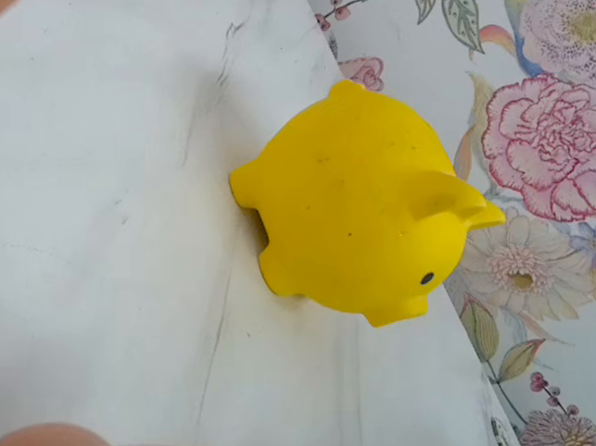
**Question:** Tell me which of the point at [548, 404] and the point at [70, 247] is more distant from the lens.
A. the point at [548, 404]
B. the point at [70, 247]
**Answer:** A. the point at [548, 404]

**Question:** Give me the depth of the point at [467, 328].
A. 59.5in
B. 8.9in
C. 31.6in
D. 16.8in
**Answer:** C. 31.6in

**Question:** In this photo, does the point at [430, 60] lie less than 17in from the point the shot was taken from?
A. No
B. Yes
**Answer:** A. No

